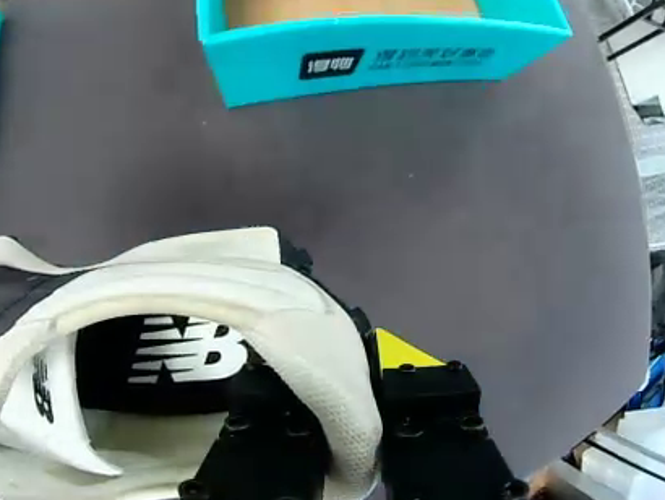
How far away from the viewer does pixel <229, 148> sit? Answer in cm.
33.7 cm
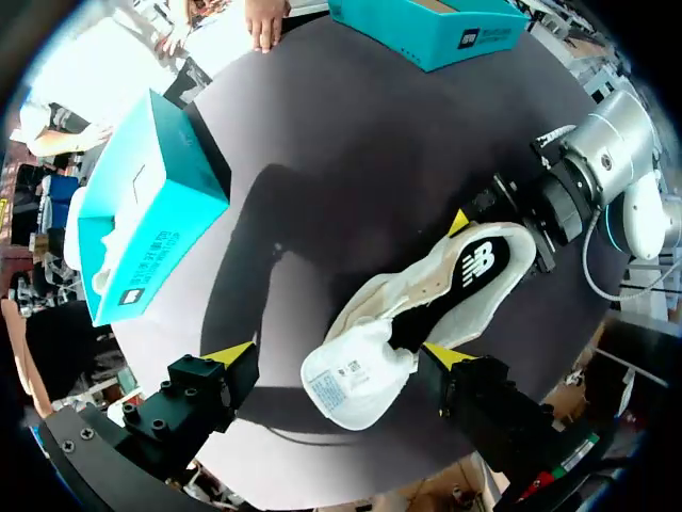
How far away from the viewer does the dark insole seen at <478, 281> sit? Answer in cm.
23.5 cm
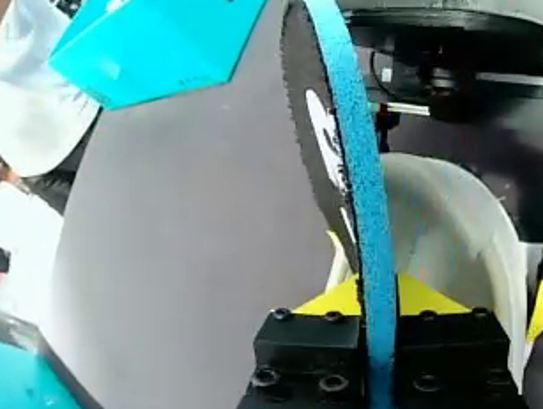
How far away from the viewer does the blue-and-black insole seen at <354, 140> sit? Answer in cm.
7.0 cm
